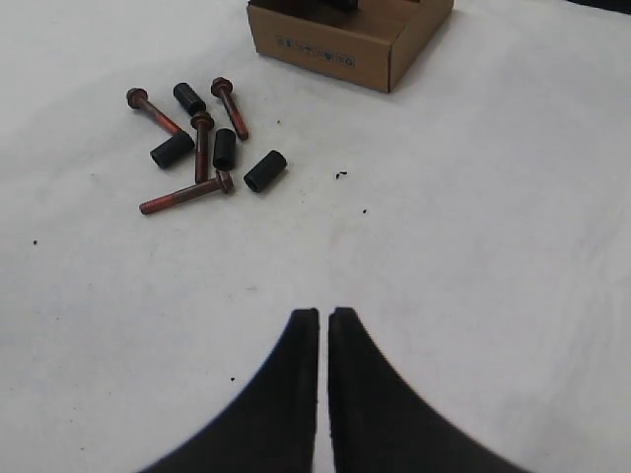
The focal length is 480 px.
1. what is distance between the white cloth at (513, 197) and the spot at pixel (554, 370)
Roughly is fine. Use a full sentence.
In the real scene, the white cloth at (513, 197) and the spot at pixel (554, 370) are separated by 12 cm, point to point.
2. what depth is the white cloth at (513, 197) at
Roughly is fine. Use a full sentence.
The camera sees the white cloth at (513, 197) at a depth of 35 cm.
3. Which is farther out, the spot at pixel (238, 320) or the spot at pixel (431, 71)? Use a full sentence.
Comparing the spot at pixel (238, 320) with the spot at pixel (431, 71), the object at greater depth is the spot at pixel (431, 71).
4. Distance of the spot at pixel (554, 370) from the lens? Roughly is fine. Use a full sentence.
The spot at pixel (554, 370) appears at a camera distance of 28 cm.
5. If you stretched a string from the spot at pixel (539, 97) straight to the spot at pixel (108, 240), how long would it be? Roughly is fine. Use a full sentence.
From the spot at pixel (539, 97) to the spot at pixel (108, 240) it is 37 cm.
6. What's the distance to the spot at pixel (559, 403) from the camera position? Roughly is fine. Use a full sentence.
From the viewpoint of this photo, the spot at pixel (559, 403) is 27 cm away.
